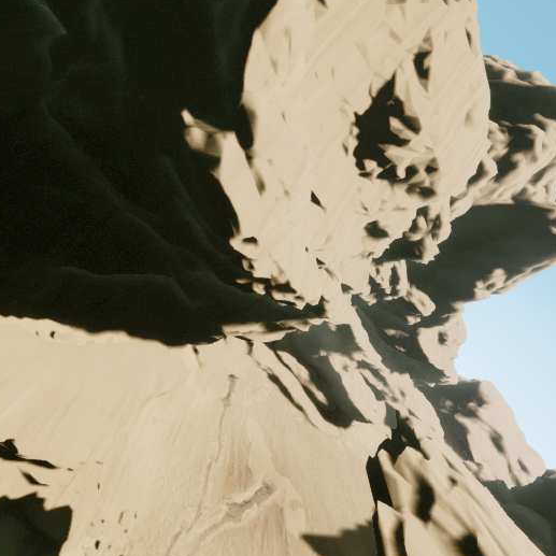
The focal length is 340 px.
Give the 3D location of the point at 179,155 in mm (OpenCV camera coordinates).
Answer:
(-2363, -2954, 8618)

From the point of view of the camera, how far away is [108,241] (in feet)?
49.5

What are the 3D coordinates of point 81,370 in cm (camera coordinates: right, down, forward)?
(-1157, 553, 2111)

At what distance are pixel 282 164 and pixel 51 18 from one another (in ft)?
35.6

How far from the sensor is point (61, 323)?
21.6 metres

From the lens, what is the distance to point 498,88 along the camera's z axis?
1341 inches

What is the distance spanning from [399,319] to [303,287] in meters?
47.2

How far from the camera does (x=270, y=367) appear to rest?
39467 millimetres

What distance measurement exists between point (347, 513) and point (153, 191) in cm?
3193

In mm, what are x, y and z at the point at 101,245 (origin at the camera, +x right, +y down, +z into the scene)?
(-7400, -1332, 15172)

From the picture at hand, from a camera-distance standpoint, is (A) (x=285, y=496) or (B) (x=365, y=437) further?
(B) (x=365, y=437)

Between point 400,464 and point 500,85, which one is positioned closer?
point 400,464

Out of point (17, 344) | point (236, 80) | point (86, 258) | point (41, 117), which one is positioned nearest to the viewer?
point (236, 80)

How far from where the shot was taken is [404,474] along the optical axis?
9.62 meters

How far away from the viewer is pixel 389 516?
8161 millimetres

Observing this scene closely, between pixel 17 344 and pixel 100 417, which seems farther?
pixel 100 417

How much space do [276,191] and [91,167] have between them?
5.77 m

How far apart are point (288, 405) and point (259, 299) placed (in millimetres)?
19941

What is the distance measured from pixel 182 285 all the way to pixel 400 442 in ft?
40.4

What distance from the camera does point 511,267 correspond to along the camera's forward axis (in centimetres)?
4579

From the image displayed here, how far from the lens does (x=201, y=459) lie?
2640 cm

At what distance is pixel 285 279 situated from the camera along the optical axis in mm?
12082

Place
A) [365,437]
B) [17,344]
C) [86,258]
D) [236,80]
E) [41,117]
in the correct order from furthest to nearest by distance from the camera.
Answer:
[365,437] → [17,344] → [86,258] → [41,117] → [236,80]
